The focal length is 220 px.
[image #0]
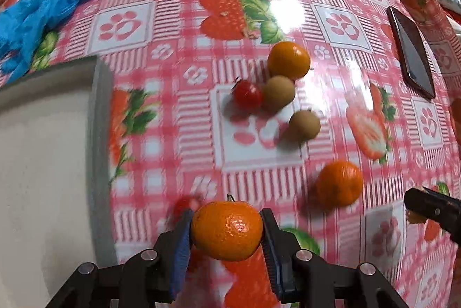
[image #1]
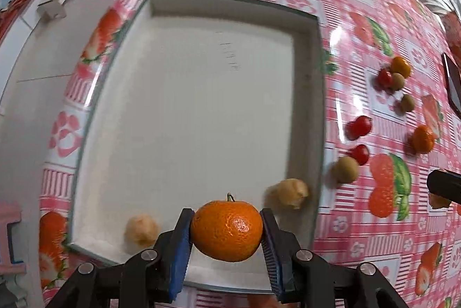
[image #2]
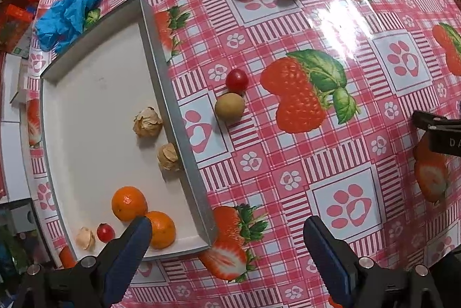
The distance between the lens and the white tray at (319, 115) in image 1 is 18.3 cm.
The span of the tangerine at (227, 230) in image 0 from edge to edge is 3.4 cm.
